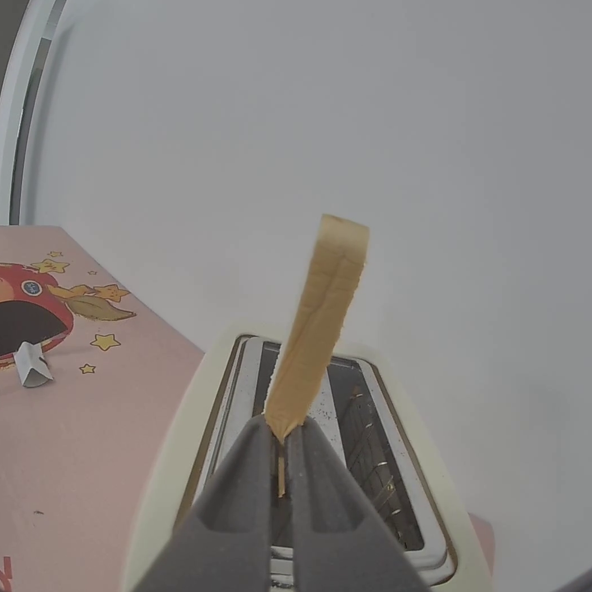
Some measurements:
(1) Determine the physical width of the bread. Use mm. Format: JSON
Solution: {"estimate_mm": 11}
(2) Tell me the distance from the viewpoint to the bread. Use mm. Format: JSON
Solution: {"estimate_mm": 68}
